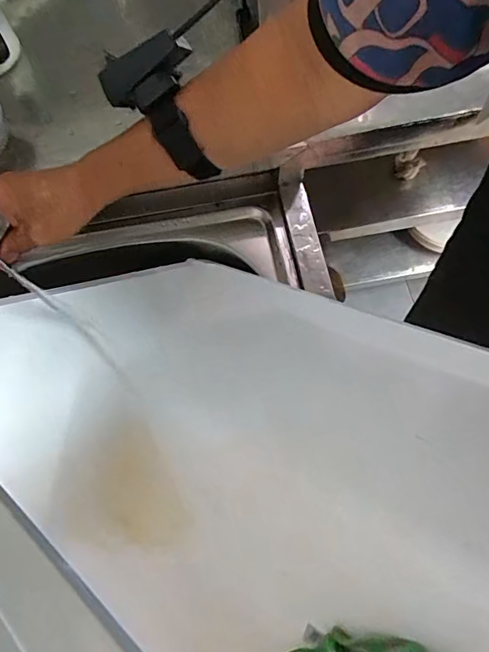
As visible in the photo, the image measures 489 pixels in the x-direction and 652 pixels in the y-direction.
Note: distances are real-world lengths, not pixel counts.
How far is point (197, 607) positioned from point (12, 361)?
0.864 ft

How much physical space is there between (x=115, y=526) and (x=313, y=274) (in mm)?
307

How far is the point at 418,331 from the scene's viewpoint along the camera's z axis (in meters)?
0.398

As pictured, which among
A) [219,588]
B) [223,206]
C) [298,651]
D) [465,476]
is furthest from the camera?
[223,206]

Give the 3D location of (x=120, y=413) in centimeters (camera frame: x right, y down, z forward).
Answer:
(-12.1, 8.3, 46.3)

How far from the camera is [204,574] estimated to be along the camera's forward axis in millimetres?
439

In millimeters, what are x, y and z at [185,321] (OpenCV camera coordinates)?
(-61, -6, 482)

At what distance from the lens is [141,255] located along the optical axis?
1.707ft

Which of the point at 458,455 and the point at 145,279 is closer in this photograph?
the point at 458,455

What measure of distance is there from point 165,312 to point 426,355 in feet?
0.804

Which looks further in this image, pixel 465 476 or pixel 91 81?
pixel 91 81

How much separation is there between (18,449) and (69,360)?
0.281 ft

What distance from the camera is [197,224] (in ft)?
1.713

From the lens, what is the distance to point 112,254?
51.4cm

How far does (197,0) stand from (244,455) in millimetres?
572

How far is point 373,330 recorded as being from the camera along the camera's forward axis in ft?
1.381

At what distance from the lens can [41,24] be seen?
0.578 m

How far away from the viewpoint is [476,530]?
32.6 centimetres

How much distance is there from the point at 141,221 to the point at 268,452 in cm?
28.1

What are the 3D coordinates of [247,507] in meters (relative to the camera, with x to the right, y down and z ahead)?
(0.001, 0.166, 0.453)

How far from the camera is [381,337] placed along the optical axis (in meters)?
0.415

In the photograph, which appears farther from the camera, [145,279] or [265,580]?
[145,279]

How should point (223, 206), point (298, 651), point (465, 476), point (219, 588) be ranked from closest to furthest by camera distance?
1. point (465, 476)
2. point (298, 651)
3. point (219, 588)
4. point (223, 206)
